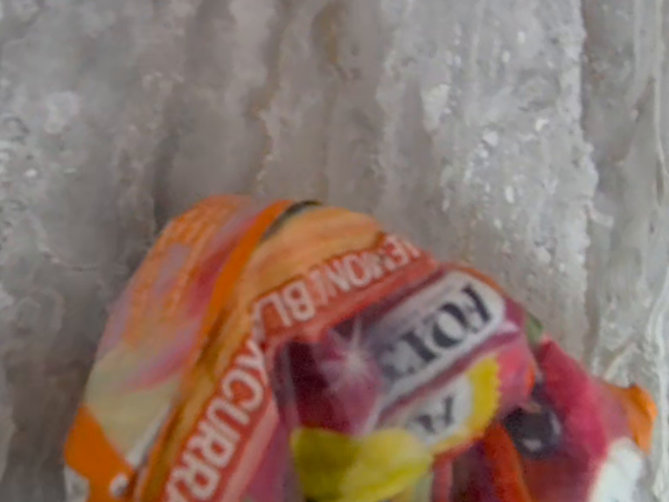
**farther from camera: the point at (23, 167) or the point at (439, 131)?
[1] the point at (439, 131)
[2] the point at (23, 167)**
1

**Estimate the distance between the camera and the point at (56, 347).
[1] 9.4 cm
[2] 16.2 cm
[3] 3.2 cm
[4] 5.5 cm**
1

**Camera-wise, the point at (651, 60) or the point at (59, 273), which is closer?
[1] the point at (59, 273)
[2] the point at (651, 60)**
1

**Are the camera and the point at (241, 366) separated by more than 9 cm?
[1] No
[2] Yes**
1

**How far is the point at (23, 167) away from the point at (439, 131)?
[1] 1.0 cm
[2] 2.2 cm
[3] 9.4 cm
[4] 4.5 cm**
3

**What's the distance to the point at (200, 24) from the camera position?
[1] 22.9 cm
[2] 15.2 cm
[3] 10.1 cm**
3

**Judging from the image, how far is the point at (651, 60) from the point at (241, 366)?
[1] 17.1 cm
[2] 8.9 cm**
1

